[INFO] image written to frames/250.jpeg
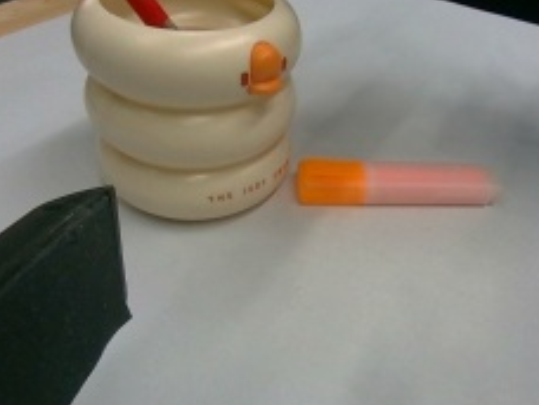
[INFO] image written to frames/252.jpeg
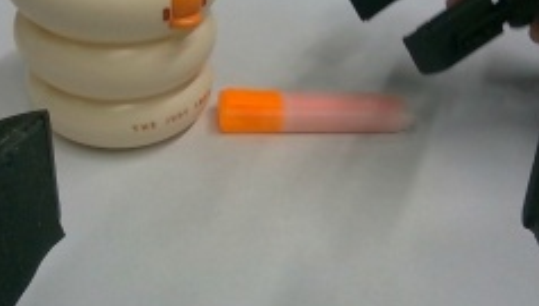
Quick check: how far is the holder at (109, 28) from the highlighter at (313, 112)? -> Straight line: 0.128 m.
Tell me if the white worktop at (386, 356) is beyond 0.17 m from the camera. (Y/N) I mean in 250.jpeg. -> Y
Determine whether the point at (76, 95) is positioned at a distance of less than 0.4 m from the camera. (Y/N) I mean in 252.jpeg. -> Y
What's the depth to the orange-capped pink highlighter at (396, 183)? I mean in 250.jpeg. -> 0.278 m.
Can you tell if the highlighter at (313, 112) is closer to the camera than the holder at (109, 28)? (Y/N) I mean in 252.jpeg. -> N
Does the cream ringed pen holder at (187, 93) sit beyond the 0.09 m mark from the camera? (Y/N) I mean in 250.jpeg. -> Y
